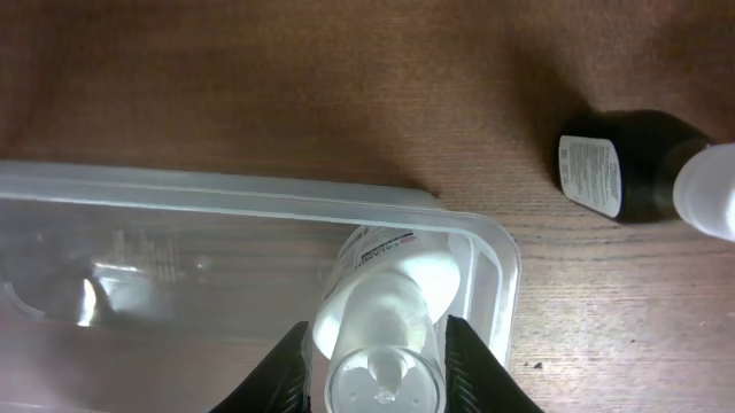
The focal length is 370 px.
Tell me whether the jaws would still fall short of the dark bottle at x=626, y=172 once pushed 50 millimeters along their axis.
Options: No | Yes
Yes
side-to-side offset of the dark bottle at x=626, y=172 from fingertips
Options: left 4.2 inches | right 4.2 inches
right 4.2 inches
